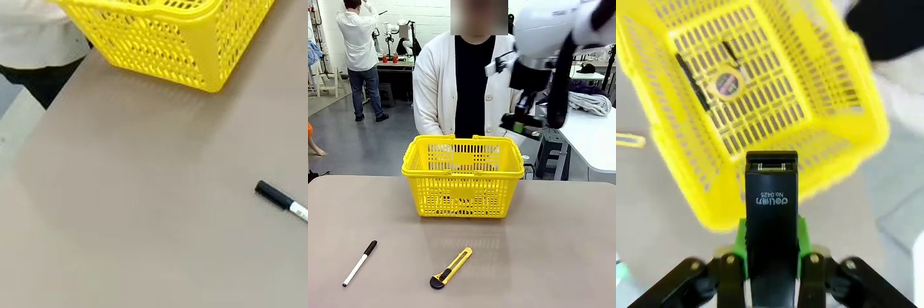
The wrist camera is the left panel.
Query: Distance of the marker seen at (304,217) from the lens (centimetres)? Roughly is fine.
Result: 52
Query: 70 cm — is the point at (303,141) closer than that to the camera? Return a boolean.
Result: true
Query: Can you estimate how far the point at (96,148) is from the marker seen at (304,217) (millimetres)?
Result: 299
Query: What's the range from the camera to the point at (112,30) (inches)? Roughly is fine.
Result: 23
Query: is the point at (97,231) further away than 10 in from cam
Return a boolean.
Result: true
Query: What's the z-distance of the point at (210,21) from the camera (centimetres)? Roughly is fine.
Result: 49
